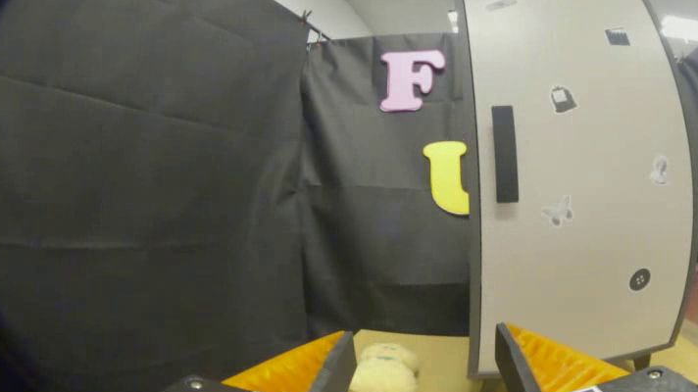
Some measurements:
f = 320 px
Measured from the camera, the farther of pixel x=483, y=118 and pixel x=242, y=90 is pixel x=242, y=90.
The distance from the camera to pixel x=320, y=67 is 131.9 cm.
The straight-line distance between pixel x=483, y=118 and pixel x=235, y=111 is 87.1 cm.
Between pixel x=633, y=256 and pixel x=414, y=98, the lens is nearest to pixel x=633, y=256.
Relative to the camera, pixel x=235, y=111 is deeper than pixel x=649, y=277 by 71.6 cm.
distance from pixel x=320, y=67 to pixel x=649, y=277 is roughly 143.6 cm
